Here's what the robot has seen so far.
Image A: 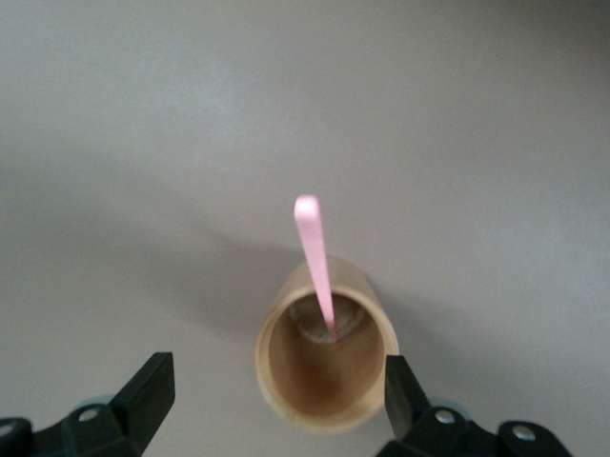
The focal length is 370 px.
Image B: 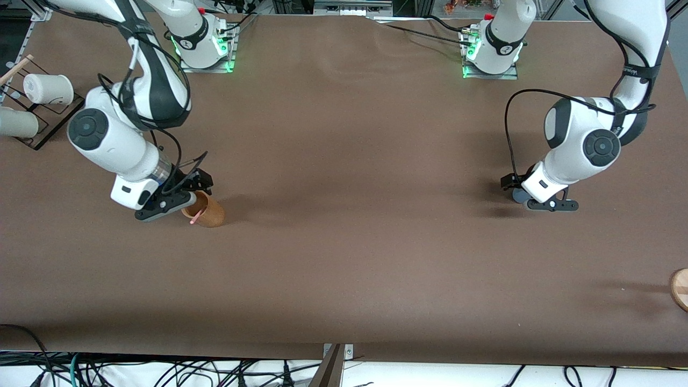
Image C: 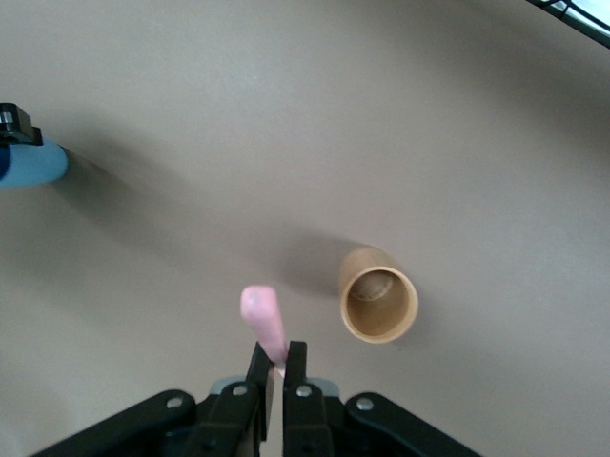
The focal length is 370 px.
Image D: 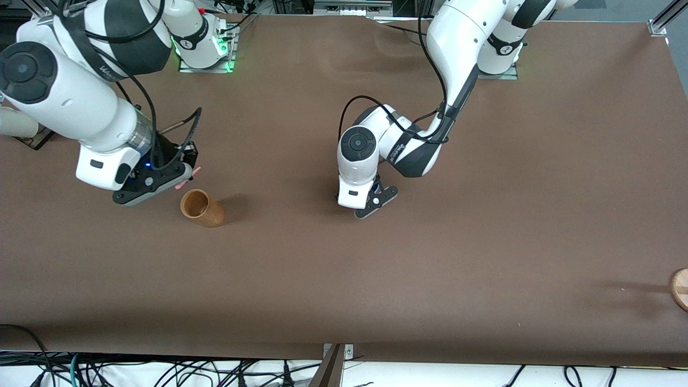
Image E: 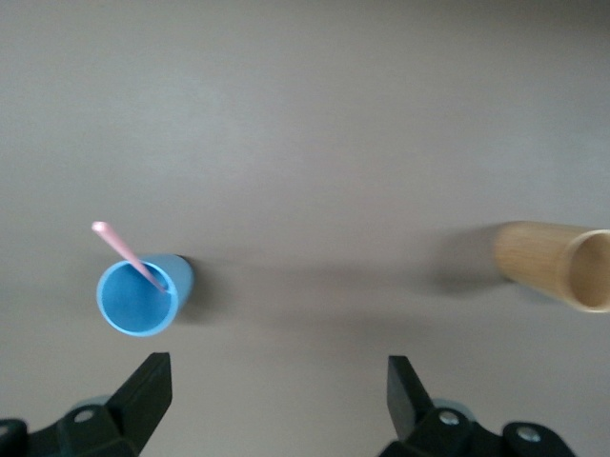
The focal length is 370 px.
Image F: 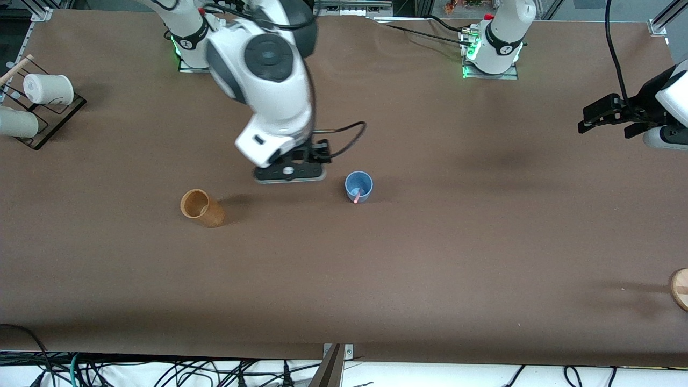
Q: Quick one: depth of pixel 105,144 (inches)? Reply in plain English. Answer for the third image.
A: It's about 20.0 inches away.
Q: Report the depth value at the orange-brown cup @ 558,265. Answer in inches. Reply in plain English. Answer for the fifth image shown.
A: The depth is 14.3 inches.
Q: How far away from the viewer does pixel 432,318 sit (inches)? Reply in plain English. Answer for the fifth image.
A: Pixel 432,318 sits about 19.3 inches away.
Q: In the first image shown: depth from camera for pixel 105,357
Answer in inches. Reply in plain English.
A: Estimated at 13.5 inches.
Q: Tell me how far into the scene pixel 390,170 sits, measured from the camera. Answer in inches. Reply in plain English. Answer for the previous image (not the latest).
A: Approximately 18.3 inches.
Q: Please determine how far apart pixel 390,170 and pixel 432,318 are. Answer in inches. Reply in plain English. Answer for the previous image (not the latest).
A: Best guess: 8.0 inches.
